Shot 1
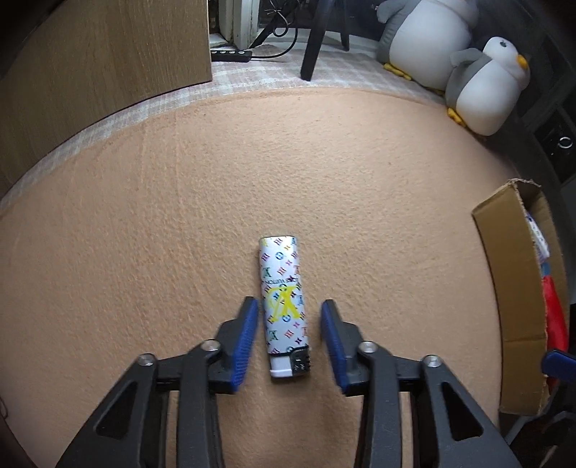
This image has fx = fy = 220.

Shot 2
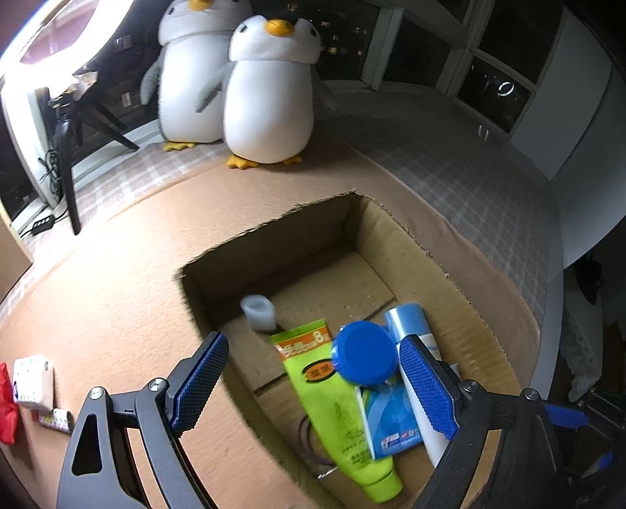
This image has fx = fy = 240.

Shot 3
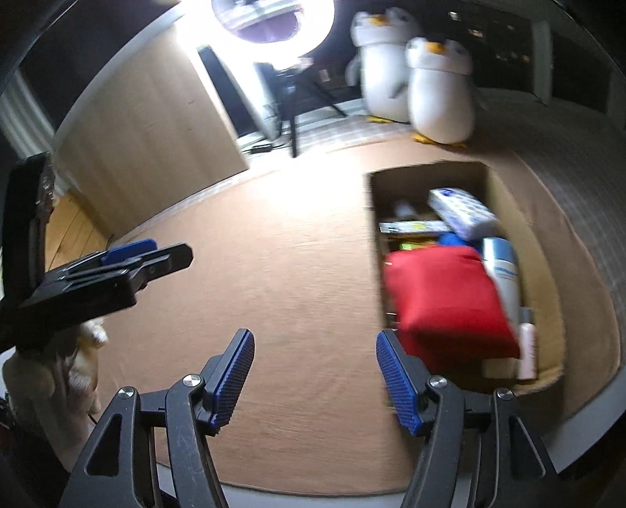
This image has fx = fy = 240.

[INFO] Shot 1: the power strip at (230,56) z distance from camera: 23.3 centimeters.
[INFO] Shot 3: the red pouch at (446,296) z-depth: 15.5 centimeters.
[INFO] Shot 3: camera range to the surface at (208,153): 45.0 centimeters.
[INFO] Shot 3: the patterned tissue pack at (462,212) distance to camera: 21.4 centimeters.
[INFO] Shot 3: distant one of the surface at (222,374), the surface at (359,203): The surface at (359,203).
